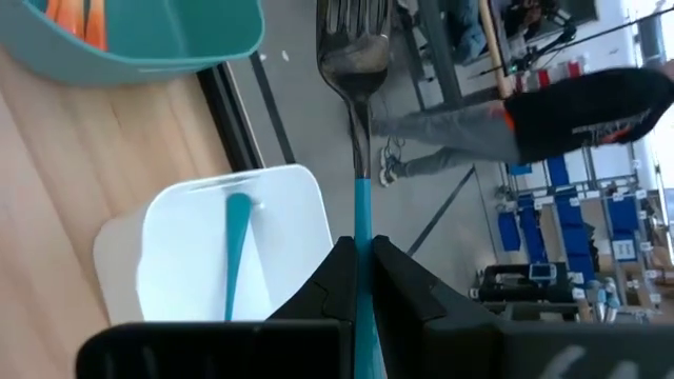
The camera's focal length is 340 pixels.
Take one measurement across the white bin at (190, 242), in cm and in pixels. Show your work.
True span ~ 15.1 cm
Opposite edges: (96, 271), (330, 232)
Span in the image = sqrt((330 - 96)**2 + (271 - 232)**2) = 237 px
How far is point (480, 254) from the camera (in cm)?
409.3
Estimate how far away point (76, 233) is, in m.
0.199
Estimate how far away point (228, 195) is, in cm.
28.4
